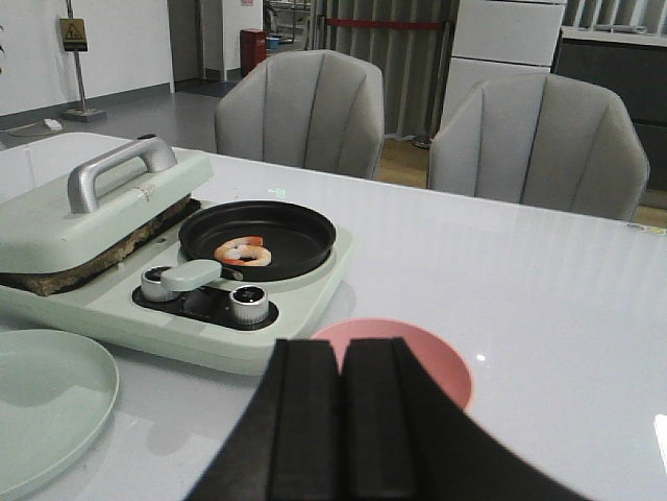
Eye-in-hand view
Give me the depth of the spot at (493, 448).

7.2 cm

Give the depth of the spot at (388, 248) relative to the camera.

69.7 cm

What's the camera's distance to the spot at (634, 260)?

71.0 cm

Compute the depth of the spot at (609, 173) in camera coordinates.

116.7 cm

Is the spot at (441, 444) or the spot at (157, 457) the nearer one?

the spot at (441, 444)

Is the gap between the camera and the spot at (265, 152) smaller than 80 cm? Return a boolean.

false

